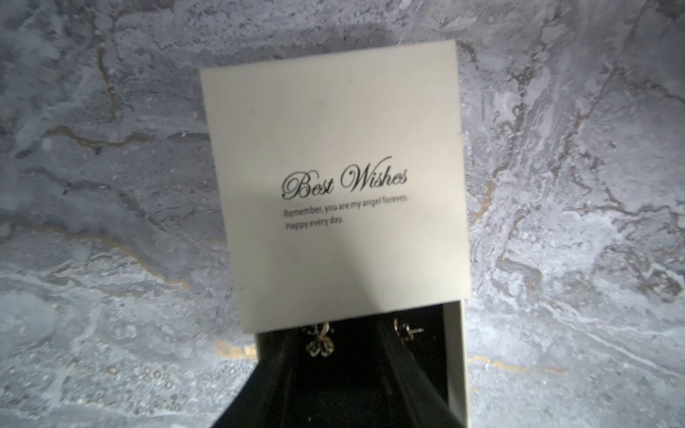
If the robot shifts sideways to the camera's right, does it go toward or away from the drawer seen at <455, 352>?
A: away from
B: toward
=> B
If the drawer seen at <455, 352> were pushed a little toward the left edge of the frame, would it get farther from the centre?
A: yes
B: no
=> B
